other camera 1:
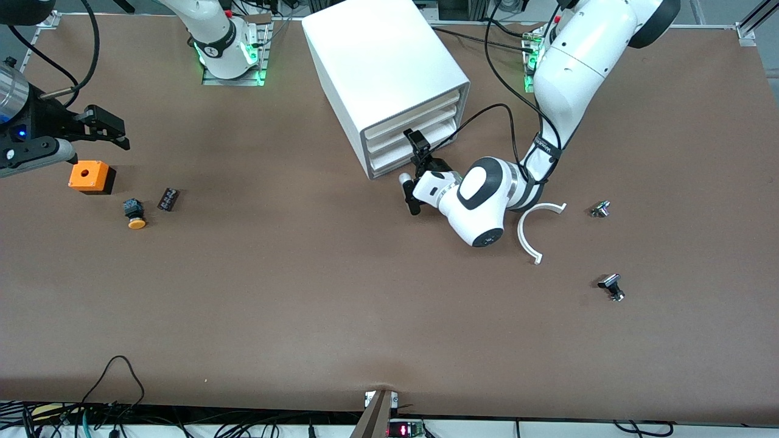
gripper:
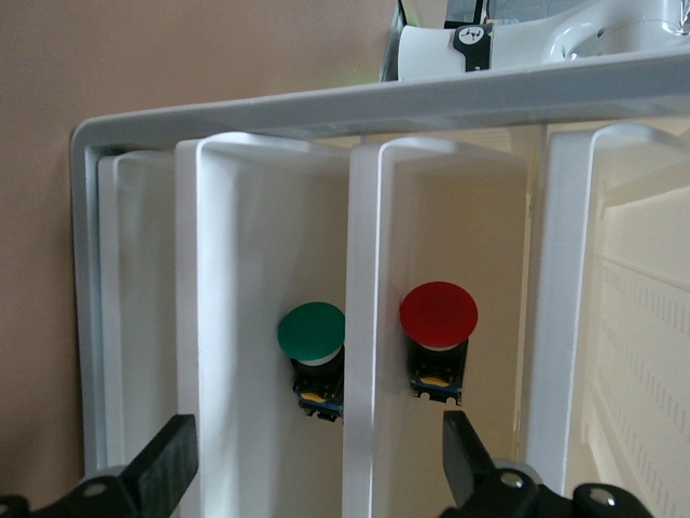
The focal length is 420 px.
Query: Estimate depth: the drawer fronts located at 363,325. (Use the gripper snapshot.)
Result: 15.6 cm or so.
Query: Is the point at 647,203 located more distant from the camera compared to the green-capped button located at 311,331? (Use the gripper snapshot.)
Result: Yes
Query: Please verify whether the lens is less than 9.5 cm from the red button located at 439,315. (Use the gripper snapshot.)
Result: No
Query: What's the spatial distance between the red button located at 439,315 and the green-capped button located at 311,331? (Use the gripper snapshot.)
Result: It's about 6.9 cm.
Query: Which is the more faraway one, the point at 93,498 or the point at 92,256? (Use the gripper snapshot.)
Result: My answer is the point at 92,256.
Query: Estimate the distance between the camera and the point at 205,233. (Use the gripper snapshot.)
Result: 16.5 cm.
